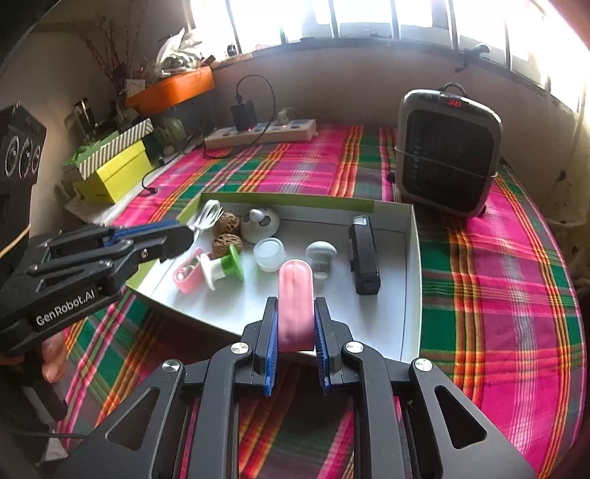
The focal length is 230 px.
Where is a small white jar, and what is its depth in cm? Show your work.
Location: (270, 252)
Opposite edges: (264, 239), (275, 271)
Apparent size = √((275 − 264)² + (271 − 239)²) = 34 px
Physical size ≈ 3.1 cm
Distance = focal length × physical size ÷ apparent size = 230 × 3.1 ÷ 34 = 21.0 cm
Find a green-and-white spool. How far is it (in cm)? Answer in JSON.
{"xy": [225, 267], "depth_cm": 18.5}
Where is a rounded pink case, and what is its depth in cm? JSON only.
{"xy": [295, 295], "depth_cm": 10.9}
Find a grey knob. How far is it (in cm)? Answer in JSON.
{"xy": [320, 254], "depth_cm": 18.5}
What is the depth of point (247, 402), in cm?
13.0
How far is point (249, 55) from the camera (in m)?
0.441
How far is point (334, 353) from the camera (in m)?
0.074
